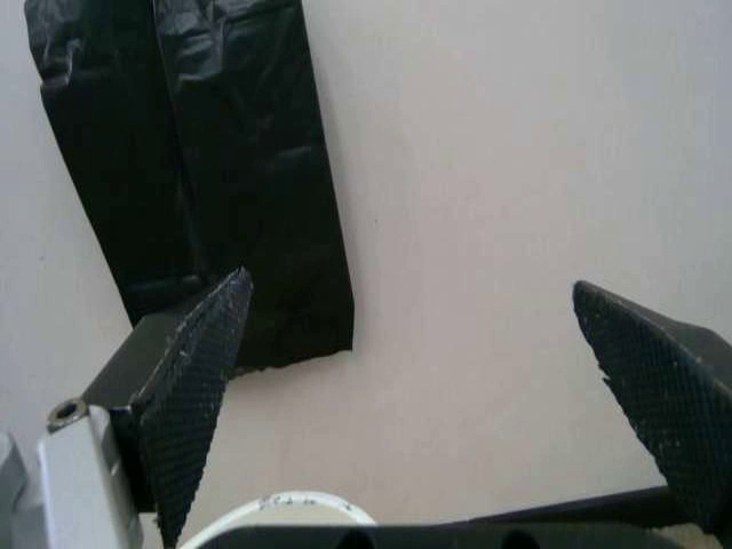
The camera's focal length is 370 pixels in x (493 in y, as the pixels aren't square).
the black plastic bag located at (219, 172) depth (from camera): 45.5 centimetres
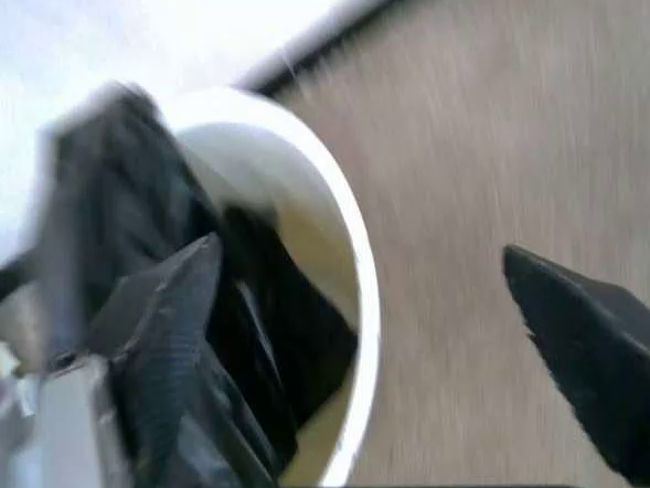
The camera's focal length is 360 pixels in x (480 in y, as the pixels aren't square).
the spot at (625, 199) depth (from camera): 44.8 centimetres
